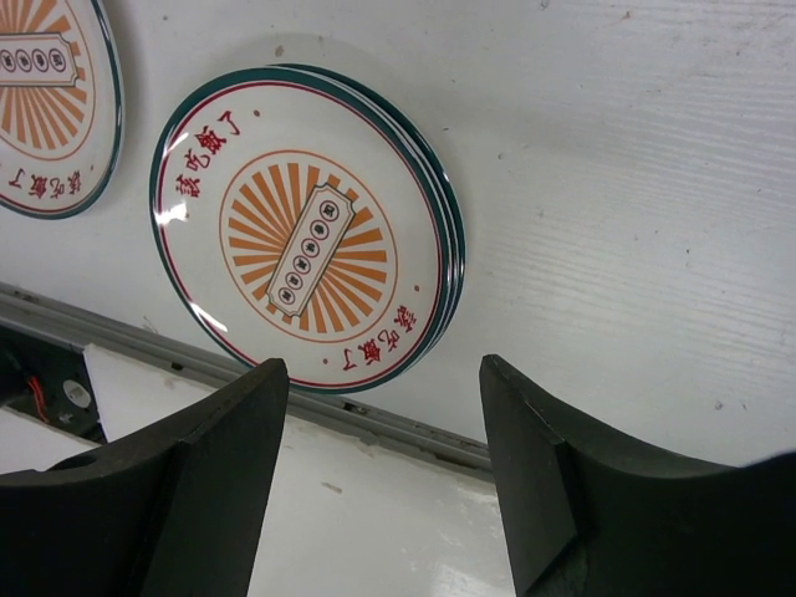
(1) How much does the wrist need to advance for the fingertips to be even with the metal strip near x=37, y=316?
Solution: 17.7 centimetres
(2) sideways move needed to align with the metal strip near x=37, y=316?
Solution: 30.3 centimetres left
